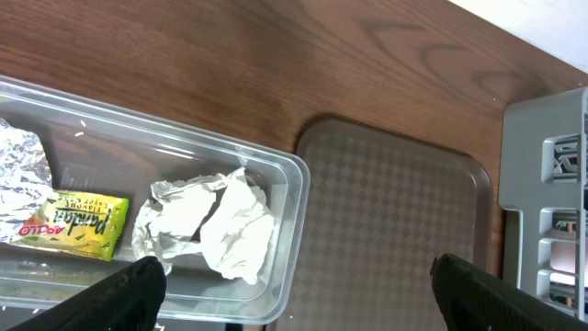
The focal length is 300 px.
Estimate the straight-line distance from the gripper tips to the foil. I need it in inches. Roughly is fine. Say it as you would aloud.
eleven inches
